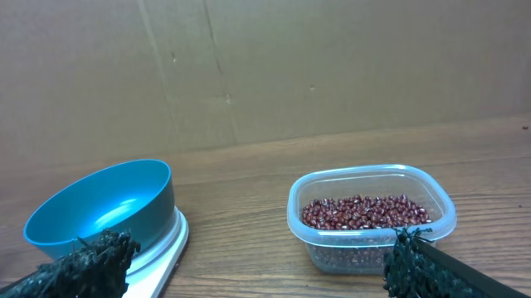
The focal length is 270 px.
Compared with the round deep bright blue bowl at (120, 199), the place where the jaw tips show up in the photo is lower.
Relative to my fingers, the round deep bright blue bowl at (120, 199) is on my left.
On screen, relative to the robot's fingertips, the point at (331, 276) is lower.
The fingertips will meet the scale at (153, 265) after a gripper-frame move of 0.131 metres left, 0.189 metres down and 0.159 metres forward.
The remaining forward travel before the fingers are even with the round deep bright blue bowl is 0.266 metres.
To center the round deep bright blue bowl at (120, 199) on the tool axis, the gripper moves 0.220 metres left and 0.172 metres down.
